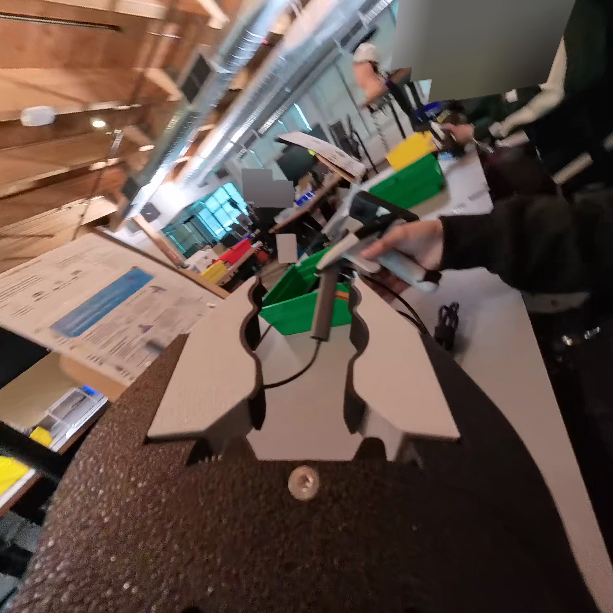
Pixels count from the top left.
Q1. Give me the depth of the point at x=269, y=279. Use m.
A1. roughly 4.601 meters

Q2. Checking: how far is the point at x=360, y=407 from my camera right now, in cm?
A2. roughly 7.1 centimeters

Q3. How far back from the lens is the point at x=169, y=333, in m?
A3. roughly 0.562 meters

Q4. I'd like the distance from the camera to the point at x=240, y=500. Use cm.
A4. roughly 4.8 centimeters

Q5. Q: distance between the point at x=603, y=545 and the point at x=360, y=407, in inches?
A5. roughly 8.9 inches

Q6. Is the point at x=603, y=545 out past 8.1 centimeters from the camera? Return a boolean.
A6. true

